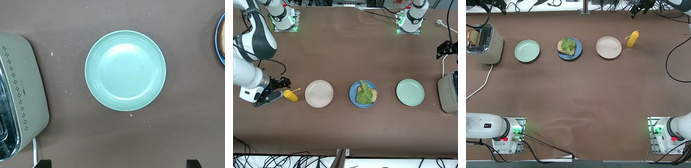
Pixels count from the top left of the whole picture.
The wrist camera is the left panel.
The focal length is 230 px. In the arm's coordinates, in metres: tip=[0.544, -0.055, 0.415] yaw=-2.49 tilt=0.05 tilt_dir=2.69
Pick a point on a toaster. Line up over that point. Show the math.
Toaster: pixel (23, 93)
Spot straight below the gripper: (126, 81)
Offset right in the image ≈ -0.204 m
Offset up in the image ≈ -0.002 m
Image right, in the arm's axes = (cos(yaw), sin(yaw)) = (cos(-2.49), sin(-2.49)) = (-0.795, -0.606)
Image up, in the arm's axes = (-sin(yaw), cos(yaw)) = (0.606, -0.795)
Move = offset right × image right + offset up × image up = -0.204 × (-0.795, -0.606) + (-0.002) × (0.606, -0.795) = (0.161, 0.125) m
Goal = tip + move = (0.544, -0.055) + (0.161, 0.125) = (0.705, 0.070) m
Distance to move = √(0.161² + 0.125²) = 0.204 m
Lined up before the move (within 0.02 m)? 0.204 ≥ 0.02, so no
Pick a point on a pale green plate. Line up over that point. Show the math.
Pale green plate: pixel (125, 70)
Spot straight below the gripper: (126, 81)
Offset right in the image ≈ -0.003 m
Offset up in the image ≈ 0.027 m
Image right, in the arm's axes = (cos(yaw), sin(yaw)) = (cos(-2.49), sin(-2.49)) = (-0.795, -0.606)
Image up, in the arm's axes = (-sin(yaw), cos(yaw)) = (0.606, -0.795)
Move = offset right × image right + offset up × image up = -0.003 × (-0.795, -0.606) + 0.027 × (0.606, -0.795) = (0.019, -0.020) m
Goal = tip + move = (0.544, -0.055) + (0.019, -0.020) = (0.563, -0.075) m
Distance to move = √(0.019² + (-0.020)²) = 0.028 m
Lined up before the move (within 0.02 m)? 0.028 ≥ 0.02, so no
